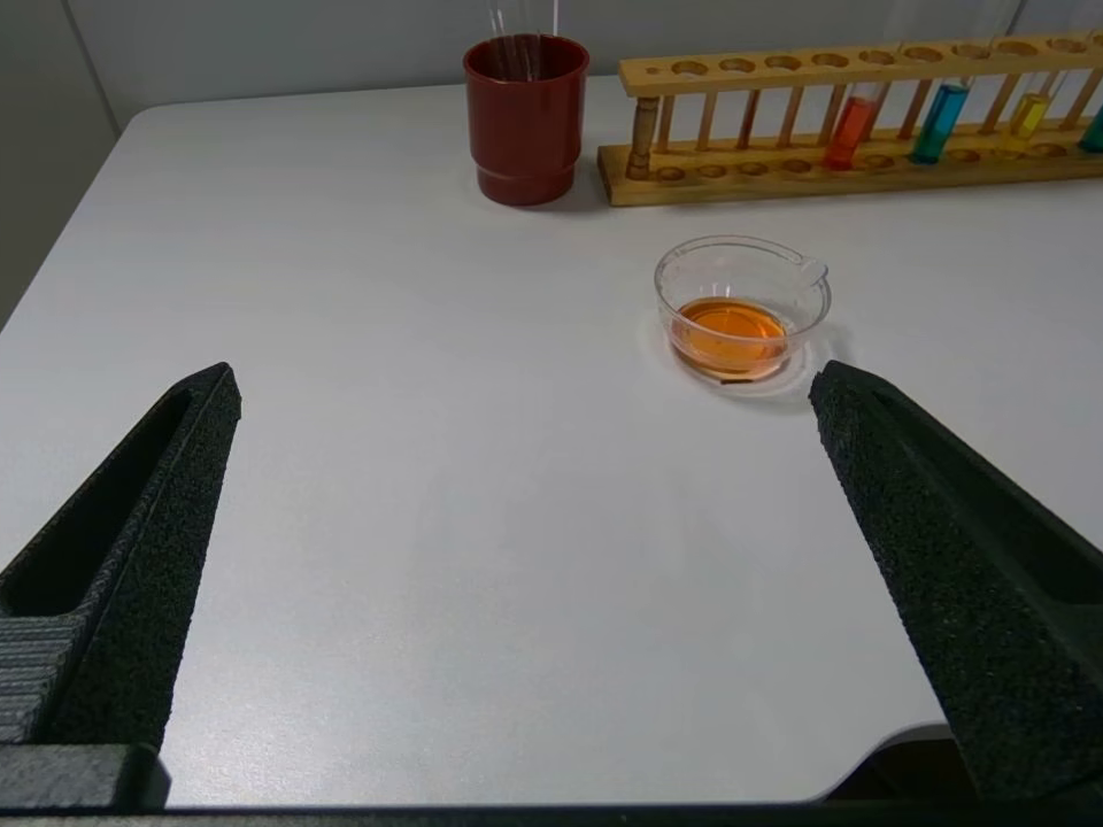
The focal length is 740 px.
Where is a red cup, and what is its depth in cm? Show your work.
Pixel: (522, 110)
Opposite edges: (469, 120), (580, 120)
Size in pixels = 580 − 469 = 111 px
True size ≈ 7.2 cm
Distance from the camera = focal length × true size ÷ size in pixels = 740 × 7.2 ÷ 111 = 48.0 cm
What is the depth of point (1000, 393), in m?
0.37
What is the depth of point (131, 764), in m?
0.06
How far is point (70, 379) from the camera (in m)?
0.42
